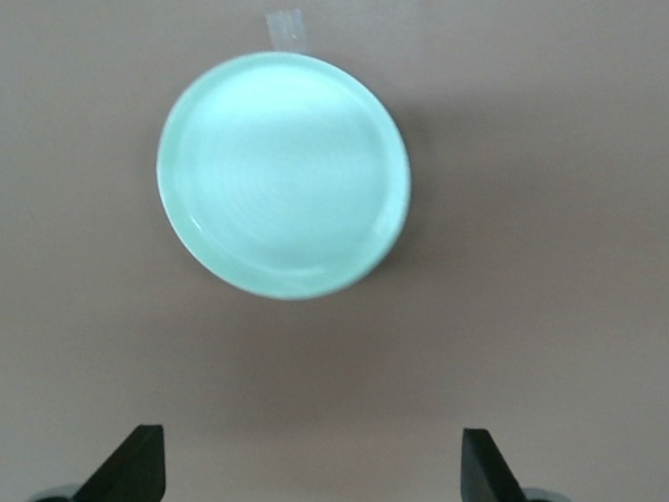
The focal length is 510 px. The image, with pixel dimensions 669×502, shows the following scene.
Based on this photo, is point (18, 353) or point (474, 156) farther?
point (18, 353)

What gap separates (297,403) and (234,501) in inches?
5.71

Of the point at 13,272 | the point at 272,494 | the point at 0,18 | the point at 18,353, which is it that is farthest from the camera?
the point at 272,494

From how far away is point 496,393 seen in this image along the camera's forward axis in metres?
0.472

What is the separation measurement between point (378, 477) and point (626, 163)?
375mm

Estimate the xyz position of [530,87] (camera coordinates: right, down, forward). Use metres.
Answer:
(0.146, -0.122, 0.370)

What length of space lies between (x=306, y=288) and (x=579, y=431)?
308 millimetres

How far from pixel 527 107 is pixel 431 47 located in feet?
0.282

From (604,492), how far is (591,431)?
8.3 cm

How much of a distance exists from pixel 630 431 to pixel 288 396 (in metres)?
0.335

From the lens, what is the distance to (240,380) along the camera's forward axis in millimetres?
478

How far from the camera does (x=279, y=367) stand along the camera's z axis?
471 mm

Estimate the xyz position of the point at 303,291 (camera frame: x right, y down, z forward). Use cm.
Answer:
(-2.5, 3.4, 41.6)

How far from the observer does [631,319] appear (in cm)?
43.9

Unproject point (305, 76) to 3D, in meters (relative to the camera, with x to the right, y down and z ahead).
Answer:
(-0.021, -0.128, 0.369)

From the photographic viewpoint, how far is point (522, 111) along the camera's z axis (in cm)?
37.7

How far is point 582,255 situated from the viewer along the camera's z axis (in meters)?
0.419

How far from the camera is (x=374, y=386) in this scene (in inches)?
18.67

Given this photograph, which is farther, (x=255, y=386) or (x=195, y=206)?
(x=255, y=386)

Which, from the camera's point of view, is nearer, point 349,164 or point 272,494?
point 349,164

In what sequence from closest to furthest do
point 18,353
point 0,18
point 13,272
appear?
point 0,18
point 13,272
point 18,353

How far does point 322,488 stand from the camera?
1.710ft

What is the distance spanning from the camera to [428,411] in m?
0.482
